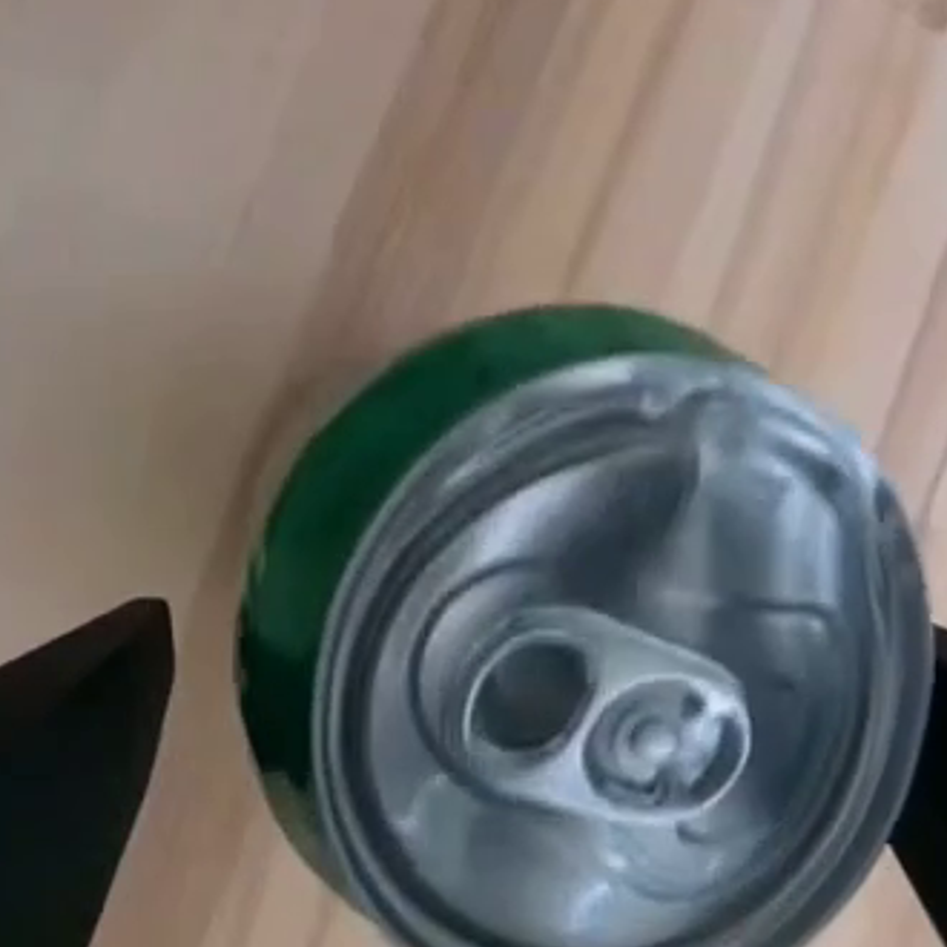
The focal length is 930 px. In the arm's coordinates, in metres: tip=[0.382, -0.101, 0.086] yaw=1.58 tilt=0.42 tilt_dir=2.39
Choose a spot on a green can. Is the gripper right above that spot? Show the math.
Green can: pixel (586, 647)
Spot straight below the gripper: (508, 627)
Error right in the image ≈ -0.007 m (measured in the arm's xy plane; from this camera angle, the point appears right of the landing spot)
Error up in the image ≈ 0.006 m (measured in the arm's xy plane; from this camera angle, the point appears below the landing spot)
Image right, in the arm's axes = (cos(yaw), sin(yaw)) = (cos(1.58), sin(1.58)) = (-0.009, 1.000)
Image up, in the arm's axes = (-sin(yaw), cos(yaw)) = (-1.000, -0.009)
Move = error right × image right + error up × image up = -0.007 × (-0.009, 1.000) + 0.006 × (-1.000, -0.009) = (-0.006, -0.007) m
Target = tip + move = (0.382, -0.101) + (-0.006, -0.007) = (0.376, -0.108) m
Distance to move = √((-0.006)² + (-0.007)²) = 0.009 m
Lined up (within 0.02 m)? 0.009 < 0.02, so yes
